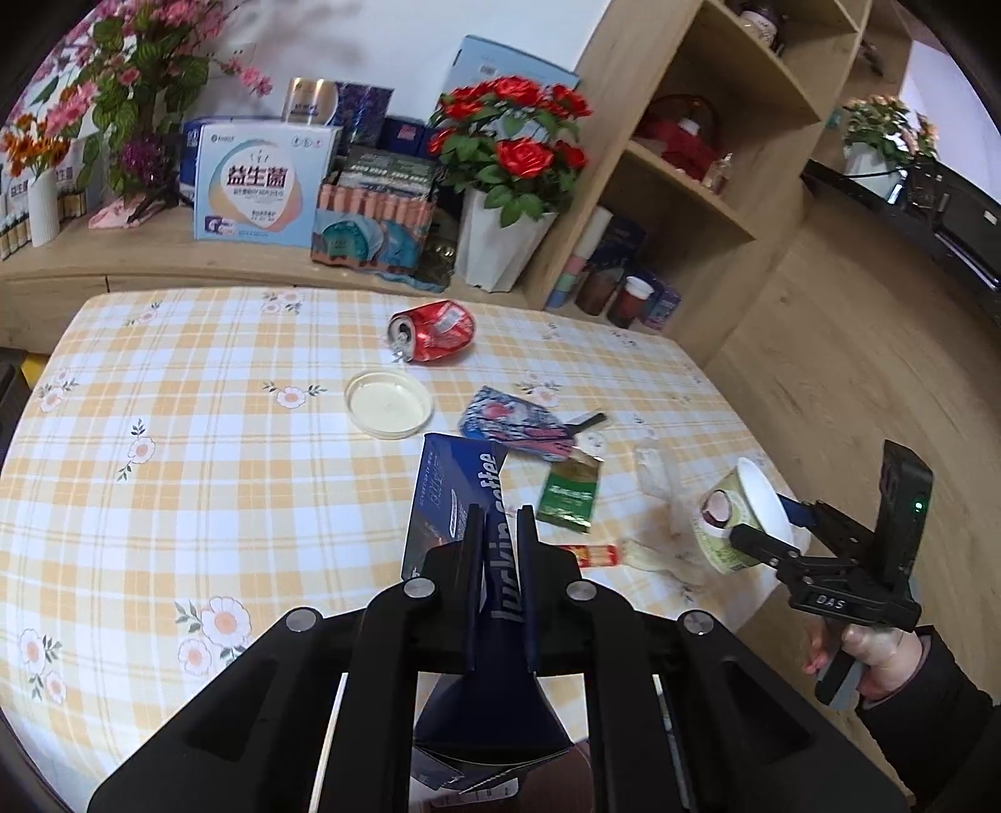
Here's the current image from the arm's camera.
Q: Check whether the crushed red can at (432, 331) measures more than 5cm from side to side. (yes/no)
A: Yes
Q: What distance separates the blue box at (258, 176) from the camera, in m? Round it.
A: 0.49m, roughly.
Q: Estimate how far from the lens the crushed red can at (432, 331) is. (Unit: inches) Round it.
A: Approximately 18in.
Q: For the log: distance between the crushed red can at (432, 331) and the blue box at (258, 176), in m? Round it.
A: It comes to 0.48m.
